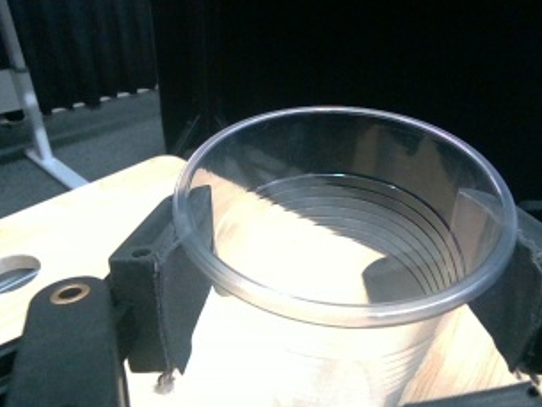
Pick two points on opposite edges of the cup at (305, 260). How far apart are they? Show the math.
True size ≈ 5.6 cm
Edge pixels: (194, 260), (507, 260)
Size in the image = 507 − 194 = 313 px
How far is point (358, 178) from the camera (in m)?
0.130
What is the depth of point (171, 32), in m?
1.305
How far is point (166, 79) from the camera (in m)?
1.385
